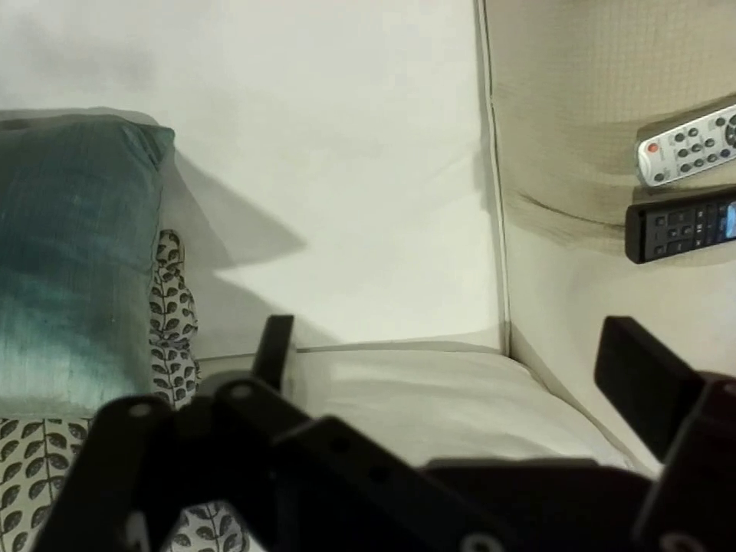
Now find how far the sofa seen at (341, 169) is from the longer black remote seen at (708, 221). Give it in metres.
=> About 0.390 m
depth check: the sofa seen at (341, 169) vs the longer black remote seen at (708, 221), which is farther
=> The sofa
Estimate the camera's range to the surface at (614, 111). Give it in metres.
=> About 0.513 m
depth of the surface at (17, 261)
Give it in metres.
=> About 0.488 m
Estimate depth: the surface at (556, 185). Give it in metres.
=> About 0.603 m
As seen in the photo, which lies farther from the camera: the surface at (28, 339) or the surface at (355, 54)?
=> The surface at (355, 54)
